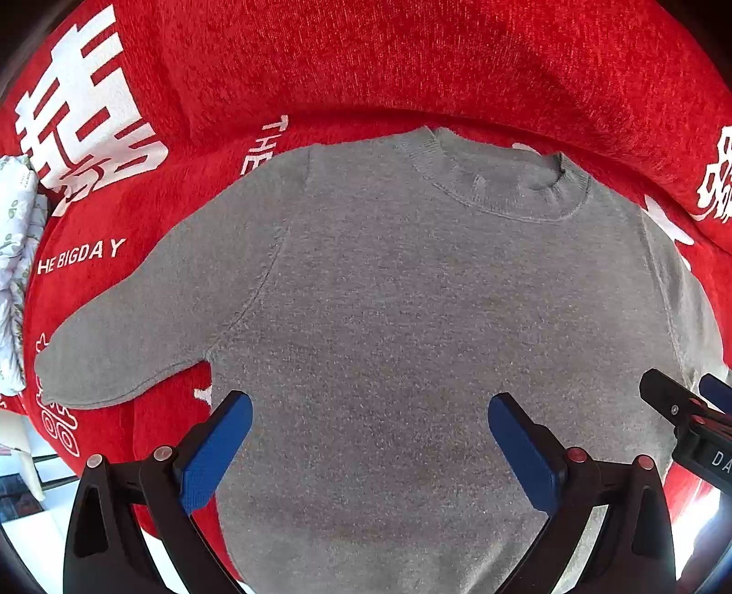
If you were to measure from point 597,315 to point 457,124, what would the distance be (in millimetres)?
205

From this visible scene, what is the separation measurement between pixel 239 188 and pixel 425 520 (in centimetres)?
29.1

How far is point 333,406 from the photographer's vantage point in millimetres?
156

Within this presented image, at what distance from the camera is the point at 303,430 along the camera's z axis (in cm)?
15.2

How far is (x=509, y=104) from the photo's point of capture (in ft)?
0.577

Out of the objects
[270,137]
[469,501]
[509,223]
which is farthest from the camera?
[270,137]

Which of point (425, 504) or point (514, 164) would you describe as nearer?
point (425, 504)

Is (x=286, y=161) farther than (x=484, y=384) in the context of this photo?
Yes

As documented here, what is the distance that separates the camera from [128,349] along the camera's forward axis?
19.3cm

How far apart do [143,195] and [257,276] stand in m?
0.245

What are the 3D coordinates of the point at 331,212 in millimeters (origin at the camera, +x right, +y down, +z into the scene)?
(-25, -62, 197)

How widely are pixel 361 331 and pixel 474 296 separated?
75 mm

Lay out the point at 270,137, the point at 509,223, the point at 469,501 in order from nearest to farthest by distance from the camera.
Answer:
the point at 469,501, the point at 509,223, the point at 270,137

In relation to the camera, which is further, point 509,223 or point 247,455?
point 509,223

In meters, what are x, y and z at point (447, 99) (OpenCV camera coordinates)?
(0.068, -0.169, 0.190)

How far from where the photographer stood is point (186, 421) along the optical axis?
6.71 inches

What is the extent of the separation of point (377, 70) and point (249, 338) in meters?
0.224

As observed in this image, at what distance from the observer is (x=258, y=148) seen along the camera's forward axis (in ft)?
0.786

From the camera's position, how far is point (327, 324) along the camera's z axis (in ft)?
0.569

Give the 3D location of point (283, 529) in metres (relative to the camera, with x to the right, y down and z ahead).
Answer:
(-0.055, 0.151, 0.132)

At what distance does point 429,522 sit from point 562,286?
0.606 feet

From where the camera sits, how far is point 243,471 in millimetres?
144

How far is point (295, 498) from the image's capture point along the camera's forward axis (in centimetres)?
13.9
